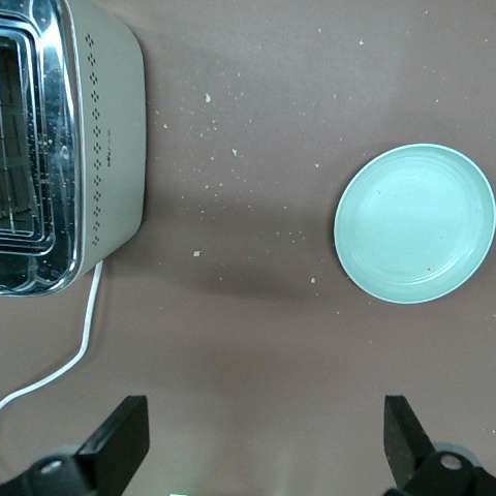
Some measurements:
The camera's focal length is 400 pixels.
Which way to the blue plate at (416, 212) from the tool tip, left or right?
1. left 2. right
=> 2.
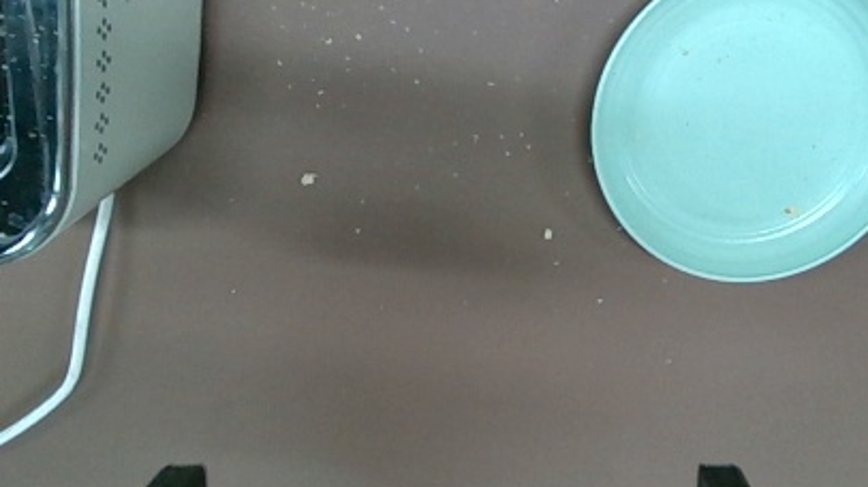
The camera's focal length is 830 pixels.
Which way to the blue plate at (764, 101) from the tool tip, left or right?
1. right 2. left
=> 1.
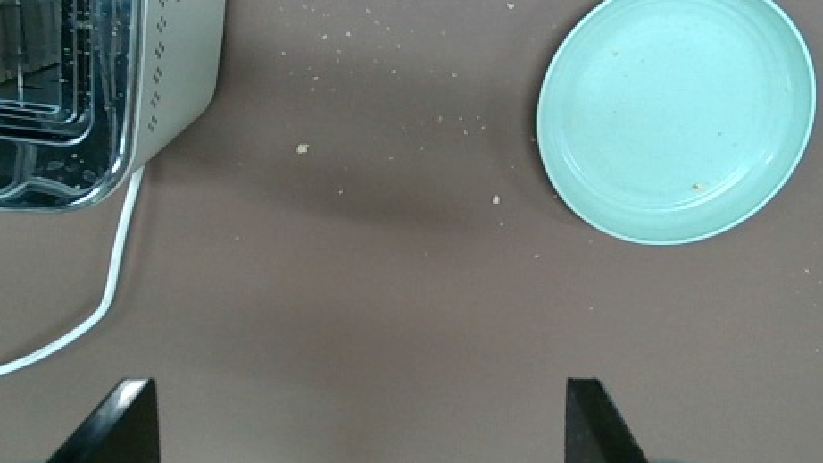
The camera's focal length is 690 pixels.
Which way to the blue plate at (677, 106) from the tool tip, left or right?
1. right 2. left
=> 1.
